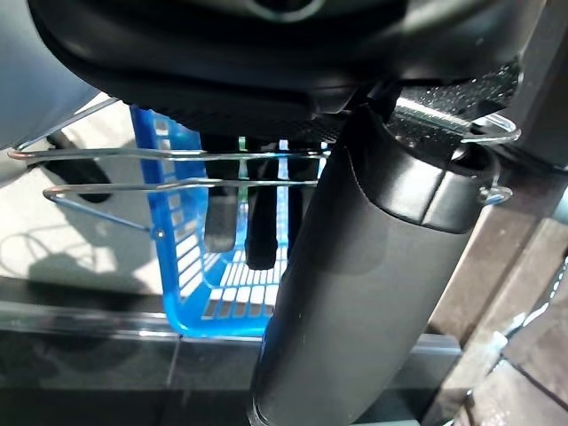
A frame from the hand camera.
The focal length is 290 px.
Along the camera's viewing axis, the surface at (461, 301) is 34.1 in out.
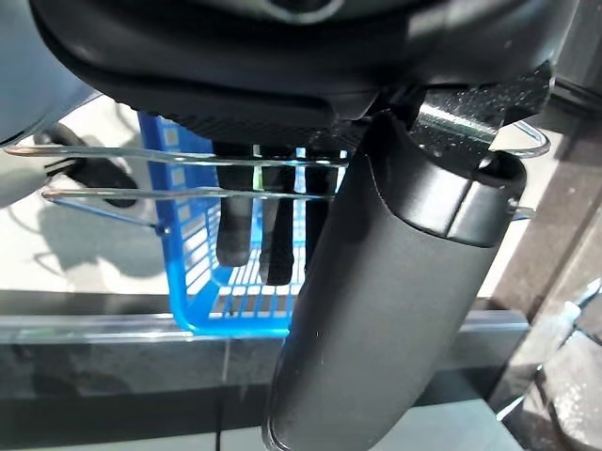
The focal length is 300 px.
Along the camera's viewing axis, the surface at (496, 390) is 35.1 in out.
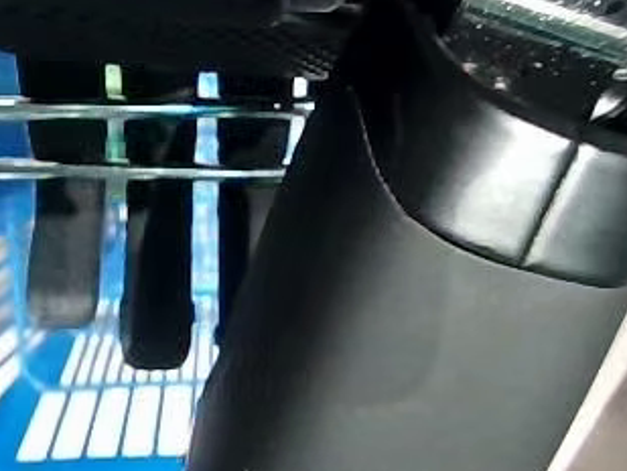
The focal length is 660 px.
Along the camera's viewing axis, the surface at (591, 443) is 37.1 in out.
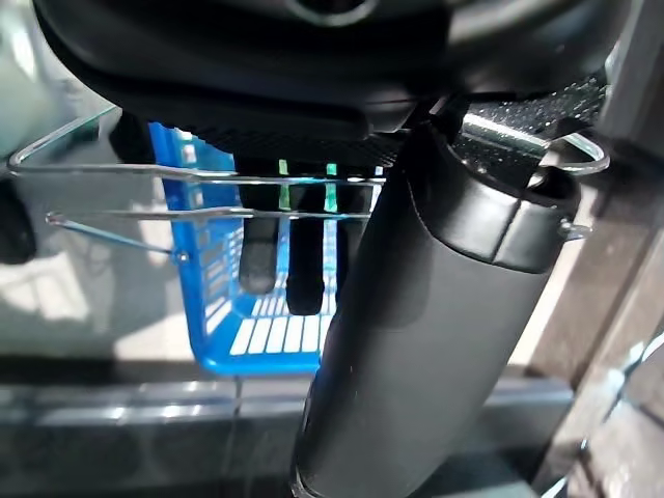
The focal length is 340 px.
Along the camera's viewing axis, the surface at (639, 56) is 20.6 in out.
